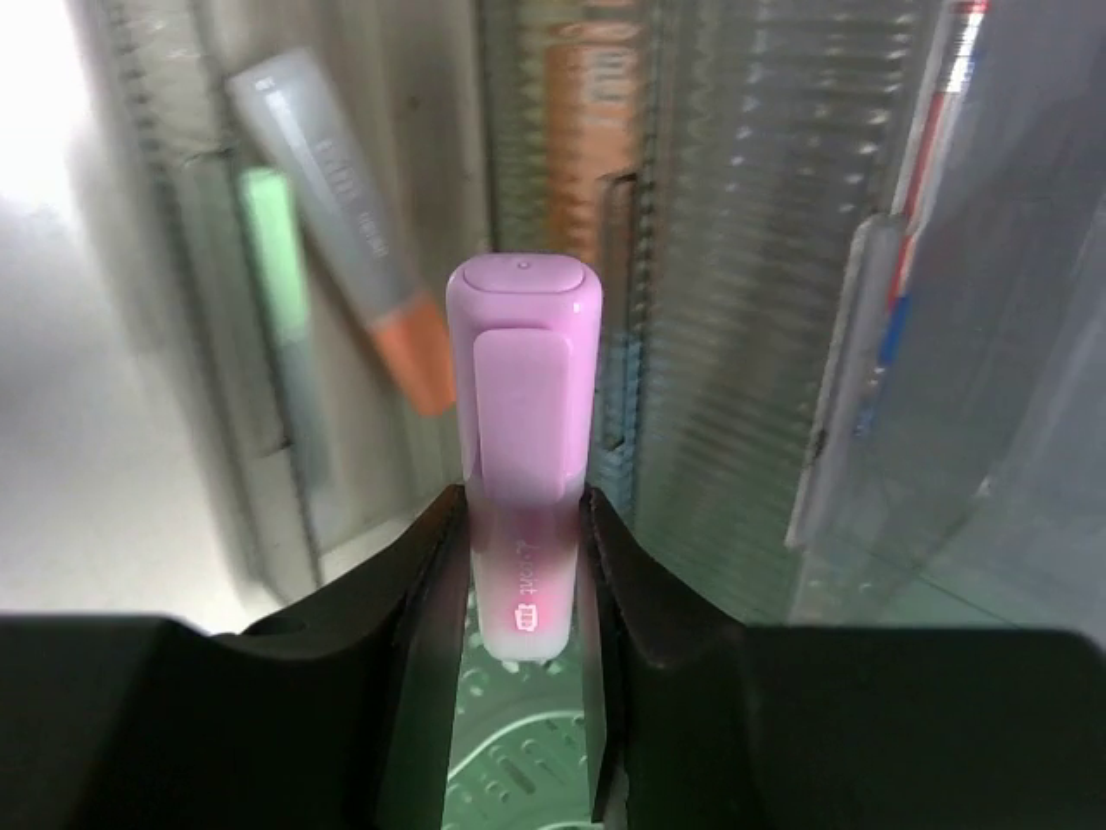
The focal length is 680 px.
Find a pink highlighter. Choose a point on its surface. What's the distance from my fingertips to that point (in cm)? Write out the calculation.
Where the fingertips would meet: at (524, 500), depth ~ 14.9 cm
Pink highlighter: at (524, 310), depth ~ 10.7 cm
Forward = object depth - fingertip depth = 10.7 - 14.9 = -4.2 cm
Right of the fingertips ~ 0.2 cm
Down from the fingertips ~ -3.5 cm
Straight-line distance = sqrt(forward**2 + right**2 + down**2) = sqrt((-4.2)**2 + 0.2**2 + (-3.5)**2) = 5.5 cm
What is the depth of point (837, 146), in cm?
10.9
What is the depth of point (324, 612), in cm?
7.8
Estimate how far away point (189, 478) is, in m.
0.209
